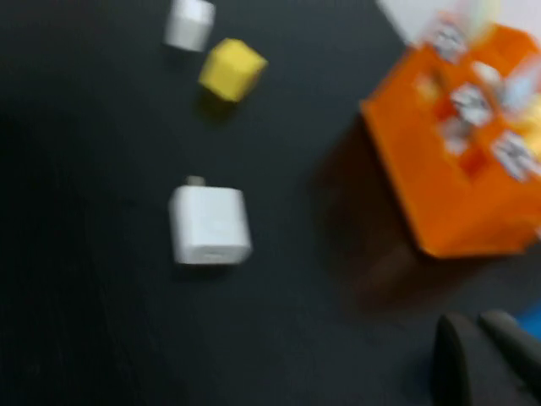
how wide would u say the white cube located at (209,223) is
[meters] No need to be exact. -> approximately 0.06 meters
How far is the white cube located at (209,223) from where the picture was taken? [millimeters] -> approximately 385 millimeters
